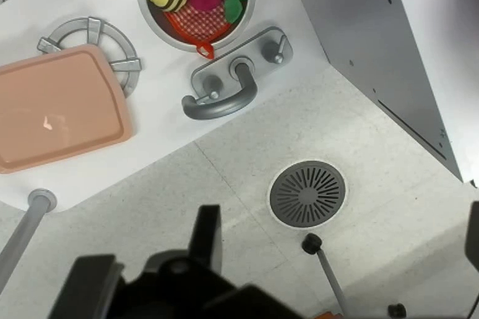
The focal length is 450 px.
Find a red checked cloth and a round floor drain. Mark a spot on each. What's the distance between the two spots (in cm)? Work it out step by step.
Red checked cloth: at (200, 26), depth ≈ 66.3 cm
Round floor drain: at (307, 188), depth ≈ 127.5 cm
Gap in the image plane ≈ 33.7 cm
Depth gap = 127.5 − 66.3 = 61.2 cm
Straight-line distance = √(gap in the image plane² + depth gap²) = √(33.7² + 61.2²) = 69.9 cm
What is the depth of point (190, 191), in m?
1.260
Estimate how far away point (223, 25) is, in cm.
66.4
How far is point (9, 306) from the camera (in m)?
1.375
